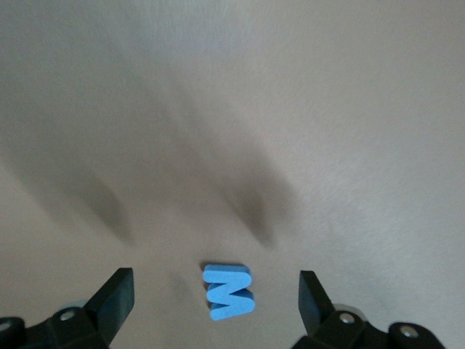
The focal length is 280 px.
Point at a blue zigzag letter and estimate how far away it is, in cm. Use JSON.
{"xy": [228, 296], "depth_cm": 18.6}
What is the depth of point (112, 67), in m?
0.164
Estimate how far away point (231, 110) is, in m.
0.167
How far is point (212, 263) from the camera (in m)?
0.190
